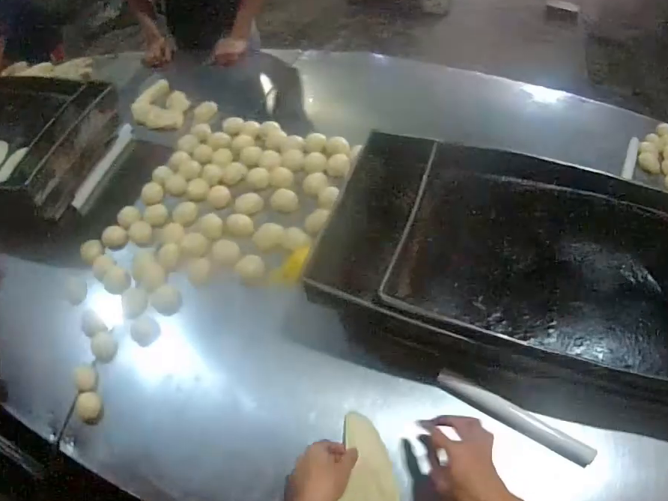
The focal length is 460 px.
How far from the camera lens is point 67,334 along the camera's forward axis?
768 mm

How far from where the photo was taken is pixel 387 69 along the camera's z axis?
1249 millimetres

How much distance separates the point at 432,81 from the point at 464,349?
2.693 ft

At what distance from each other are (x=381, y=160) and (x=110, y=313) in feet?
1.86

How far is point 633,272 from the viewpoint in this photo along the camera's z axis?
65.1cm

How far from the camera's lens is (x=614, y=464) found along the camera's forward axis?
0.55 meters

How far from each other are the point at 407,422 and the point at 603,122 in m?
0.94

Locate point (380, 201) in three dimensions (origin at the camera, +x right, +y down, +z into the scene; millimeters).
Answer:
(73, -78, 730)

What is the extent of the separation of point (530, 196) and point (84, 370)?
2.866ft

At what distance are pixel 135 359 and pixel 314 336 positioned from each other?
12.63 inches

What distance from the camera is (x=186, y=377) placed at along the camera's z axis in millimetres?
712

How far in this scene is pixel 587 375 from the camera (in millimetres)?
583

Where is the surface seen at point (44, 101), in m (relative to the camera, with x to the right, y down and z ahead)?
(-0.781, -0.407, 1.014)

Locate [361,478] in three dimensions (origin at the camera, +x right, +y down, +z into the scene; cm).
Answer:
(3.4, 31.4, 58.3)

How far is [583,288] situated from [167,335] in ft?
2.29

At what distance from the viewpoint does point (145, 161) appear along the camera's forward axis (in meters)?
1.13

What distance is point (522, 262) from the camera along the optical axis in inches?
27.09

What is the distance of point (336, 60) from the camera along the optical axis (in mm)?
1288
